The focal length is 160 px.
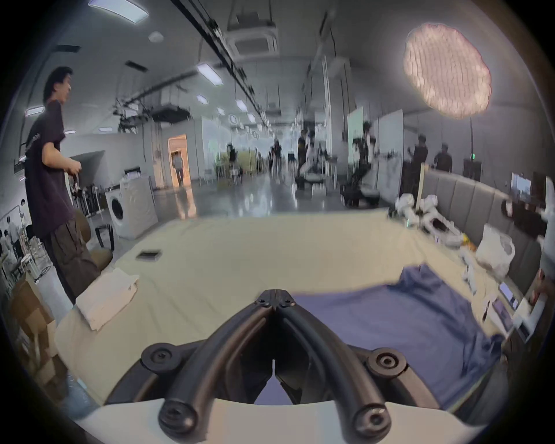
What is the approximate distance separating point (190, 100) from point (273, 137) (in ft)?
12.89

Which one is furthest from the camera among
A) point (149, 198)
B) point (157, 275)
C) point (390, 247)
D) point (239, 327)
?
point (149, 198)

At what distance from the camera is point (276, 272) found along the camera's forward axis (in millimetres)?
530

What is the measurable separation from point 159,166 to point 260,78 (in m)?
5.56

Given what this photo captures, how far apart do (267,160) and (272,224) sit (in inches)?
238.92

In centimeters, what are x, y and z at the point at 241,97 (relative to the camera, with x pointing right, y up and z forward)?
(-148.4, 511.3, 530.7)

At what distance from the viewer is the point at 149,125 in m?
4.63

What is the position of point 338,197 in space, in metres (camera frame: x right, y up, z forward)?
(1.248, 0.511, 3.217)

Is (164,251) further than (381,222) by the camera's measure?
No

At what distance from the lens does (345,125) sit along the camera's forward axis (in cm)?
488.5

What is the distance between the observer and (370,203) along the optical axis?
2498 mm

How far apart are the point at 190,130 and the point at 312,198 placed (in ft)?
19.38

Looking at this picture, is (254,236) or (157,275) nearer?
(157,275)

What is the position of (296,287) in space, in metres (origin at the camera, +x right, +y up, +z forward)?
(0.054, -0.193, 0.460)

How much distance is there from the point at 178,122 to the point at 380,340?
8.09 meters

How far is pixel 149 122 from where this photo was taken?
456.8 centimetres

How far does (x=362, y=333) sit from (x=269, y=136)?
278.36 inches

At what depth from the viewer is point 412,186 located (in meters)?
2.97

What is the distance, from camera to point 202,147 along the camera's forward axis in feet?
19.10

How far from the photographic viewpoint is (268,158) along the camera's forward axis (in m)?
6.40

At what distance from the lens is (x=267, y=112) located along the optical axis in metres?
5.91

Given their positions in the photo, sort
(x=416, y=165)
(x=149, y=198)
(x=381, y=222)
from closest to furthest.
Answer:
(x=381, y=222) → (x=149, y=198) → (x=416, y=165)

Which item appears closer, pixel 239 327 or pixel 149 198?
pixel 239 327
